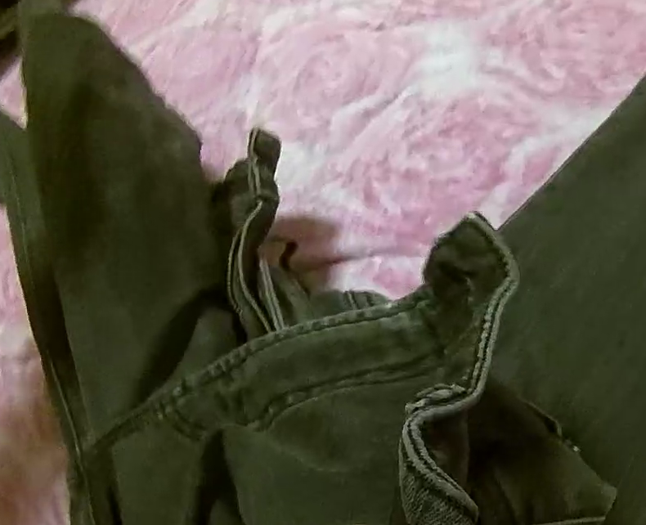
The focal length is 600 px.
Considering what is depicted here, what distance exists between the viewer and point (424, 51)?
420 millimetres

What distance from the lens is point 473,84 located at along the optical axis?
0.391m

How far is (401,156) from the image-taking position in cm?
38.9

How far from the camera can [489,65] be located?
39.3cm

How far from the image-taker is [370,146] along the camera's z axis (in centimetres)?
40.4

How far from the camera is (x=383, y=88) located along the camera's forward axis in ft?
1.381

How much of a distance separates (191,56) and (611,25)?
13.74 inches

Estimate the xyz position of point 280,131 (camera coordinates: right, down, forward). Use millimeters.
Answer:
(-32, -95, 438)

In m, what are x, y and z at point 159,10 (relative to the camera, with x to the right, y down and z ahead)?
(-0.177, -0.262, 0.582)

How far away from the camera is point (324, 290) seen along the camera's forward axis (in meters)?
0.352

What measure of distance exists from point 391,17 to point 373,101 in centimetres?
8.4

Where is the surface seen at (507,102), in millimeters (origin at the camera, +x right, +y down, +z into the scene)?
(114, -106, 373)

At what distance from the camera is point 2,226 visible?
0.554 metres

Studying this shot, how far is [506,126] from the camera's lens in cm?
36.6
